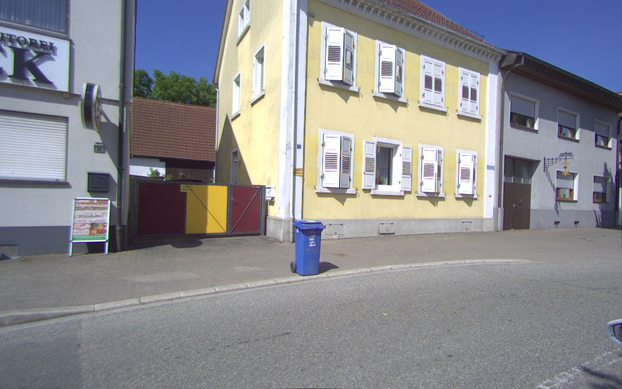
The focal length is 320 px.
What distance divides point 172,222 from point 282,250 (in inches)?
130

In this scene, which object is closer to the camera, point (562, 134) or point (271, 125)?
point (271, 125)

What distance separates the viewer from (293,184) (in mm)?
9110

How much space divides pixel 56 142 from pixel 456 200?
12.5 meters

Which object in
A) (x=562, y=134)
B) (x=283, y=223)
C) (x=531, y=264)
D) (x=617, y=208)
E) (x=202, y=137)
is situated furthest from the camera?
(x=202, y=137)

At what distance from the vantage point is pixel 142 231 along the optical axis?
8331 mm

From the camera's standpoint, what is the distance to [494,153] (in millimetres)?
13471

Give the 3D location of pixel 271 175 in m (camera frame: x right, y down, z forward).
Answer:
(-1.26, -0.61, 9.66)

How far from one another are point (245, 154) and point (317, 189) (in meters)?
4.01

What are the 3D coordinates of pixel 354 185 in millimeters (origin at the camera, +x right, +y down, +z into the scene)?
(1304, -357, 10167)

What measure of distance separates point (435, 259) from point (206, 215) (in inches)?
243

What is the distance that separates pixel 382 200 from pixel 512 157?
8086mm

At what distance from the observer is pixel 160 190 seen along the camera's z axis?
8510 millimetres

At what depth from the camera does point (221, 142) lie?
51.4ft

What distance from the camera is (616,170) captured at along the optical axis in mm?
19403

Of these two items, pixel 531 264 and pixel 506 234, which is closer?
pixel 531 264

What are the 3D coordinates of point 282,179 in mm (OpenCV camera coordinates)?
(-886, -468, 9013)

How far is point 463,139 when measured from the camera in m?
12.7

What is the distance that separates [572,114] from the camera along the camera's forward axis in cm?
1703

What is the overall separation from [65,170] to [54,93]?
1.50m

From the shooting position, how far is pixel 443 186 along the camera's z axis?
40.0 ft

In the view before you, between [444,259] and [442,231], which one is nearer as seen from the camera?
[444,259]

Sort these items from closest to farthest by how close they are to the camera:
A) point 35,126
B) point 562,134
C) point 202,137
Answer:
1. point 35,126
2. point 562,134
3. point 202,137
